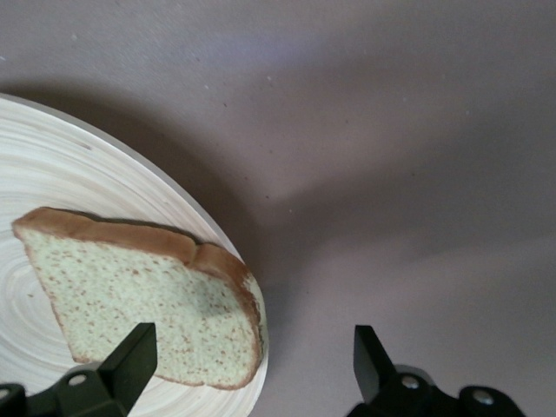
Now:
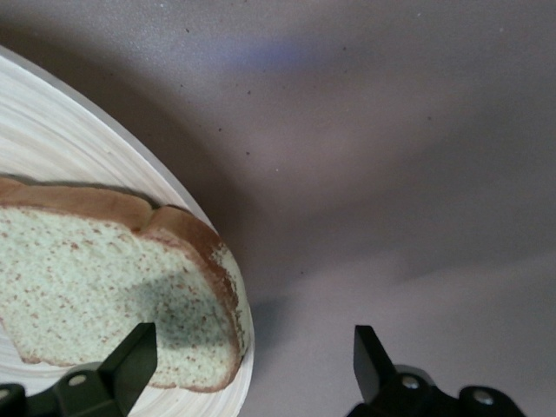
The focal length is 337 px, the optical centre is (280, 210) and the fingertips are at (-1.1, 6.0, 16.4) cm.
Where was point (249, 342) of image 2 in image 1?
[266, 348]
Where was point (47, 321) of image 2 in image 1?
[101, 328]
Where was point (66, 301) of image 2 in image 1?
[120, 313]
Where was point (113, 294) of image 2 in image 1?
[161, 310]
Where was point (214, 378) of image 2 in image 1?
[236, 378]
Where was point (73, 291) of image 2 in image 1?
[128, 305]
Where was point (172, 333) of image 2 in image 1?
[206, 341]
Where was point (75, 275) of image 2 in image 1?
[132, 294]
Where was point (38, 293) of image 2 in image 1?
[98, 306]
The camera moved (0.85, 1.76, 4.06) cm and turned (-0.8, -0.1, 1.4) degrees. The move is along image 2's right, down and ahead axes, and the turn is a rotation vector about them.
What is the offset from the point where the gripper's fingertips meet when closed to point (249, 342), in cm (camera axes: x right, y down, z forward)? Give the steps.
In image 1: (266, 348)
Lens distortion: small
Corrected for the turn = (266, 348) rotated by (0.8, 0.1, -1.4) degrees = (270, 343)
Parallax in x = 270 - 249 = 21 px
Pixels from centre = 270 - 280 = -10 px
Depth = (focal length * move right - pixels from centre * move ahead) / parallax = (337 * 0.85 - (-10) * 4.06) / 21 = (286.45 - (-40.6)) / 21 = 327.05 / 21 = 15.6 cm
Right of the camera = (x - centre x) * depth / focal length = (249 - 280) * 15.6 / 337 = -1.4 cm
Down from the camera = (y - centre y) * depth / focal length = (342 - 210) * 15.6 / 337 = 6.1 cm
From the fingertips = (right, down, depth) - fingertips = (-1.4, 6.1, 15.6) - (-1.1, 6.0, 16.4) = (-0.3, 0.1, -0.8) cm
Between the fingers? yes
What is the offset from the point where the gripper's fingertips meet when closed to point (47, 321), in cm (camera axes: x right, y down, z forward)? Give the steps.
In image 1: (101, 328)
Lens distortion: small
Corrected for the turn = (101, 328) rotated by (0.8, 0.1, -1.4) degrees = (105, 327)
Parallax in x = 105 - 47 = 58 px
Pixels from centre = 105 - 280 = -175 px
Depth = (focal length * move right - pixels from centre * move ahead) / parallax = (337 * 0.85 - (-175) * 4.06) / 58 = (286.45 - (-710.5)) / 58 = 996.95 / 58 = 17.2 cm
Right of the camera = (x - centre x) * depth / focal length = (47 - 280) * 17.2 / 337 = -11.9 cm
Down from the camera = (y - centre y) * depth / focal length = (321 - 210) * 17.2 / 337 = 5.7 cm
From the fingertips = (right, down, depth) - fingertips = (-11.9, 5.7, 17.2) - (-1.1, 6.0, 16.4) = (-10.8, -0.3, 0.8) cm
Between the fingers? no
